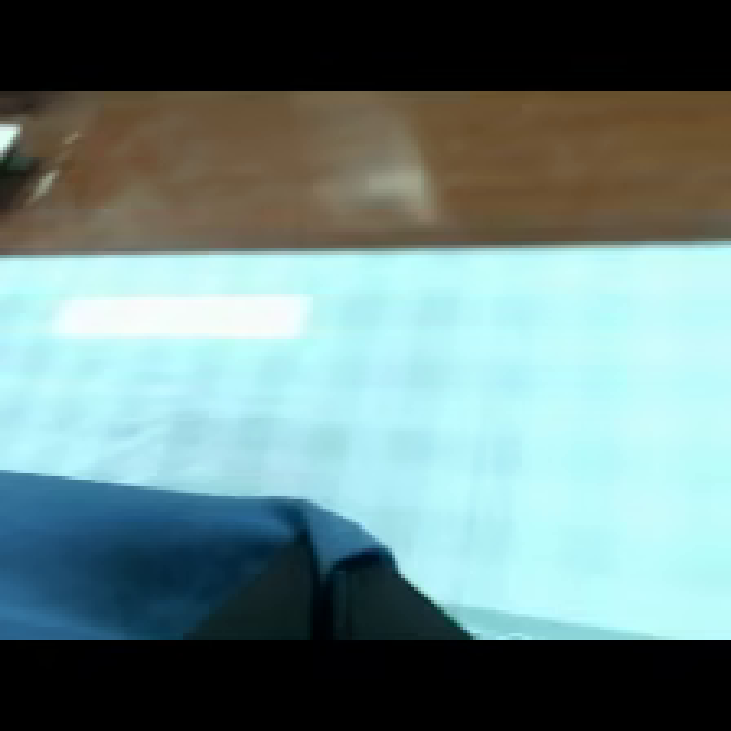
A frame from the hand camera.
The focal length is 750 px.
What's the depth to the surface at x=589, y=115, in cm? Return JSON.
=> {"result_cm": 77.7}
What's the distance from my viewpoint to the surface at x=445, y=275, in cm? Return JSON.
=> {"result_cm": 73.8}
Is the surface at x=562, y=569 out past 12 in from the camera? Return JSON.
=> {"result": true}
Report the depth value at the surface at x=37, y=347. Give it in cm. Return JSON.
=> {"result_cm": 87.2}
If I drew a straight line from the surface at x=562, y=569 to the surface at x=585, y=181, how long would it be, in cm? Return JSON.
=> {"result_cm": 39.4}
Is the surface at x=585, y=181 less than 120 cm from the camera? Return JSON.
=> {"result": true}
